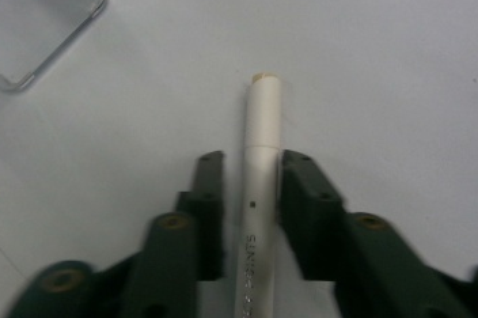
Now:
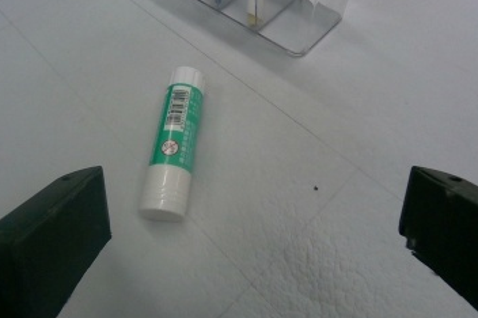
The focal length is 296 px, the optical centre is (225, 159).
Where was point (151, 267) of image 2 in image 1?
out of view
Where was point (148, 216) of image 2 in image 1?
out of view
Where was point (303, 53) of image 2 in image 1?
[27, 83]
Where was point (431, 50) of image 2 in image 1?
[245, 78]
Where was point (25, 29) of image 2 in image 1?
out of view
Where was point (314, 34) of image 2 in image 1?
[54, 39]
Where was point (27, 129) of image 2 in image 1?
out of view
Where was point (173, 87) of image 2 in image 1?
out of view
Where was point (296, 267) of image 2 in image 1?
out of view
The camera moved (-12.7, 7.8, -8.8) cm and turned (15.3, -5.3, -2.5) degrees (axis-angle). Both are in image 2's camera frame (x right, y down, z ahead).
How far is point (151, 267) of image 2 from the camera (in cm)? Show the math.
Same point in image 1: out of view, so can't triangulate
Depth by eye ≈ 16.4 cm
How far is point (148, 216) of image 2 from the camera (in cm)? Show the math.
Same point in image 1: out of view, so can't triangulate
Depth by eye ≈ 16.8 cm
